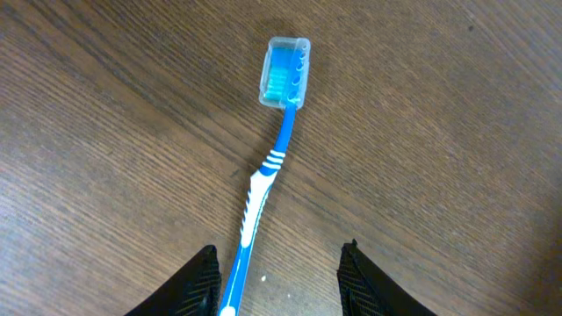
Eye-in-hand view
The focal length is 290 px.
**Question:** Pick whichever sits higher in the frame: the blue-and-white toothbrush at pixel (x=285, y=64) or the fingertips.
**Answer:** the blue-and-white toothbrush at pixel (x=285, y=64)

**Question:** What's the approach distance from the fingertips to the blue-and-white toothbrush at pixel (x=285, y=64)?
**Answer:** 82 millimeters

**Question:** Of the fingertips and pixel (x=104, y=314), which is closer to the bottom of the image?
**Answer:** pixel (x=104, y=314)

